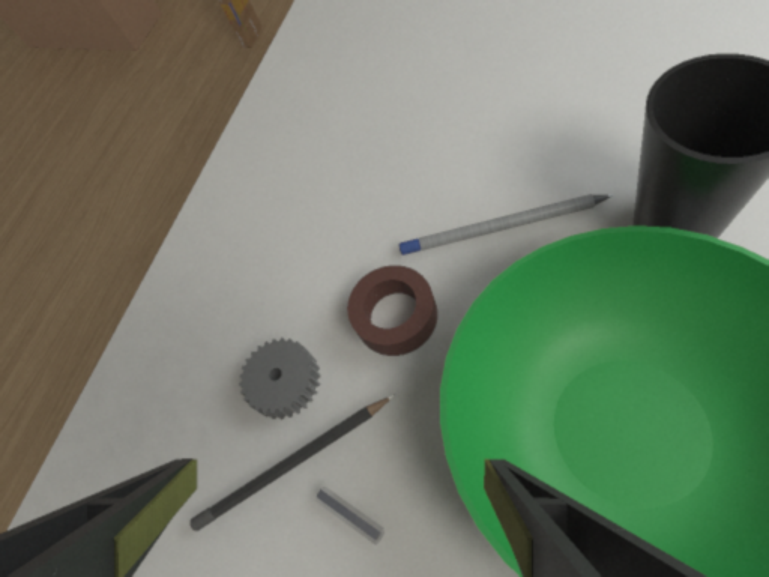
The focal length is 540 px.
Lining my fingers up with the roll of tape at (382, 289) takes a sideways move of 1 centimetre to the right.
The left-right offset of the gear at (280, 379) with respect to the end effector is 5 centimetres to the left.
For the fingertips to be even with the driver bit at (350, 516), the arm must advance 15 centimetres.
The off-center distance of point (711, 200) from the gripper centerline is 16 centimetres to the right.
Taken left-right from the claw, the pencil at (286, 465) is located 4 centimetres to the left.
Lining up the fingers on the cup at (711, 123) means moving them 18 centimetres to the right and 12 centimetres up.
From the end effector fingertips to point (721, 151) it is 28 centimetres.
